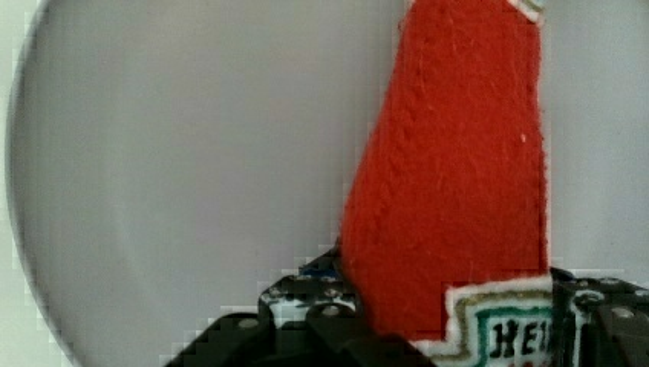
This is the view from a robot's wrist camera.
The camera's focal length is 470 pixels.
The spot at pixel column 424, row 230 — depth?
0.135 m.
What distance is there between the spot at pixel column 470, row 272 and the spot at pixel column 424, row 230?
0.017 m.
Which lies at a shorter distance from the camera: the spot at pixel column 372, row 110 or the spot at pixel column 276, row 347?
The spot at pixel column 276, row 347.
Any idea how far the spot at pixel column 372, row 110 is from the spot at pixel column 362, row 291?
0.064 m.
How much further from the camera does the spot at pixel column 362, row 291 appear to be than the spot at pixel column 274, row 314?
0.021 m.
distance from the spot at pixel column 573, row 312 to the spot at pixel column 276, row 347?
0.074 m.
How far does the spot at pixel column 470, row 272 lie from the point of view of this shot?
0.132 m.
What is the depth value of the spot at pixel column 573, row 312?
0.119 m.
